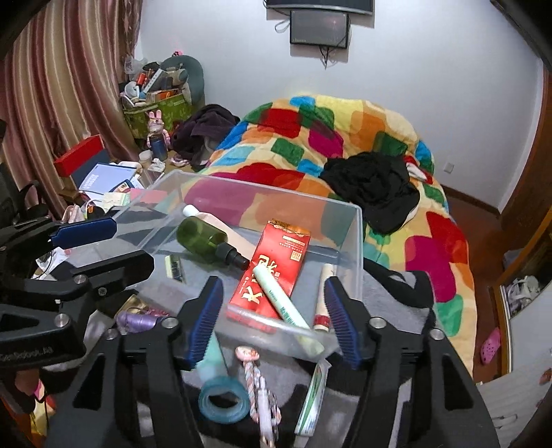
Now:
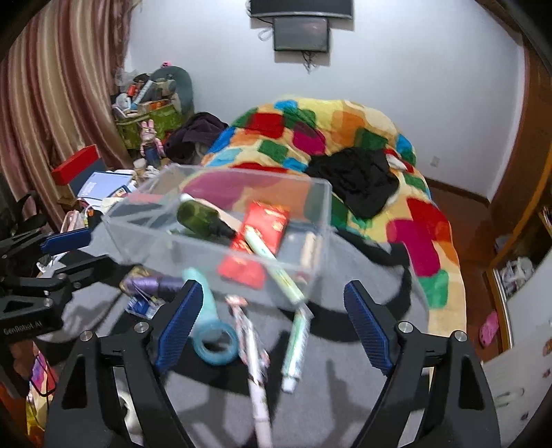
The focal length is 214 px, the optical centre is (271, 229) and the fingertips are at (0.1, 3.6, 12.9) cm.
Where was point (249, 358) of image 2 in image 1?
[261, 418]
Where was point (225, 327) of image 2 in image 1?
[235, 386]
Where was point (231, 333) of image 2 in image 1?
[241, 394]
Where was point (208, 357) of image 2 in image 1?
[214, 416]
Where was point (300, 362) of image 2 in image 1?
[314, 420]
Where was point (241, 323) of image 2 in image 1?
[252, 381]
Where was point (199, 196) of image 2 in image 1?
[204, 208]
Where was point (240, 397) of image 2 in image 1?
out of view
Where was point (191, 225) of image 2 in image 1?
[193, 247]
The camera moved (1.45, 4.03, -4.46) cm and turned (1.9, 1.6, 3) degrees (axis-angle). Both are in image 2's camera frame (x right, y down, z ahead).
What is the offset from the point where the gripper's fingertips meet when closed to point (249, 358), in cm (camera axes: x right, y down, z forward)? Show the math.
Match in image 1: (261, 418)
Lens distortion: too large to triangulate
Depth ≈ 15.4 cm
Right of the camera ≈ -1.8 cm
Down from the camera ≈ 10.9 cm
Offset = (right, down, depth) − fingertips = (-1.8, 10.9, 15.4) − (0.1, 3.6, 12.9) = (-1.9, 7.3, 2.5) cm
Between the fingers? no
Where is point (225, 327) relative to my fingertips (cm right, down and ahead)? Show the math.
Match in image 1: (235, 386)
Lens distortion: too large to triangulate
Depth ≈ 16.2 cm
Right of the camera ≈ -3.8 cm
Down from the camera ≈ 8.2 cm
Offset = (right, down, depth) − fingertips = (-3.8, 8.2, 16.2) − (0.1, 3.6, 12.9) = (-3.9, 4.6, 3.3) cm
Between the fingers? no
